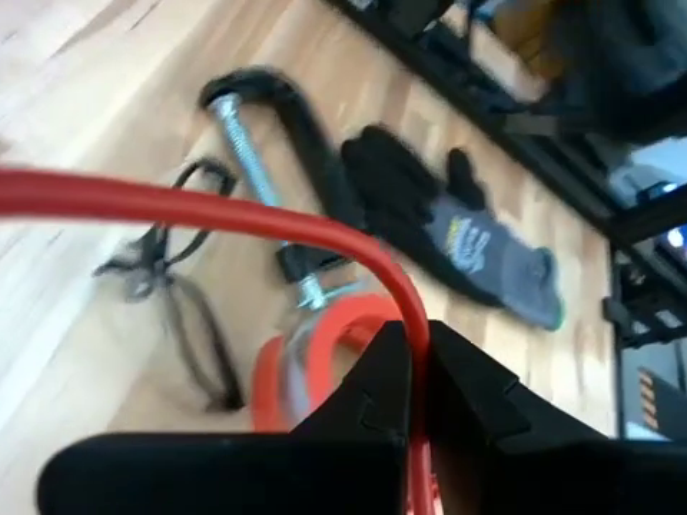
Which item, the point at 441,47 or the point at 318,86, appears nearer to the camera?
the point at 318,86

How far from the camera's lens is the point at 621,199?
1.832 ft

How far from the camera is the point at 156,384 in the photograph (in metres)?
0.23

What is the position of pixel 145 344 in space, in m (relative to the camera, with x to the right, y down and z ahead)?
(-0.100, 0.044, 0.237)

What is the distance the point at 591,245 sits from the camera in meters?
0.53

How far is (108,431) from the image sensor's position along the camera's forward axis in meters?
0.22

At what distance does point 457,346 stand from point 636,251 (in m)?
0.58

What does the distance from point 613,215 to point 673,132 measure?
0.55 metres

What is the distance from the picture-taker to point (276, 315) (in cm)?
28.1

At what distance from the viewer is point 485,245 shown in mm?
394

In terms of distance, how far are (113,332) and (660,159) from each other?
36.81 inches

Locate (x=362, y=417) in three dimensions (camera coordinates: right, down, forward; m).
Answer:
(0.003, 0.021, 0.061)

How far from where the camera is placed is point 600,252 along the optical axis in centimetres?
53.7

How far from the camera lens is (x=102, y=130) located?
0.869ft

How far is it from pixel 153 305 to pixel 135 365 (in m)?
0.03

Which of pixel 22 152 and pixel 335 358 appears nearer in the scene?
pixel 22 152

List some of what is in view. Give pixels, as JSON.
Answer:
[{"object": "red cord", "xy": [417, 345]}]
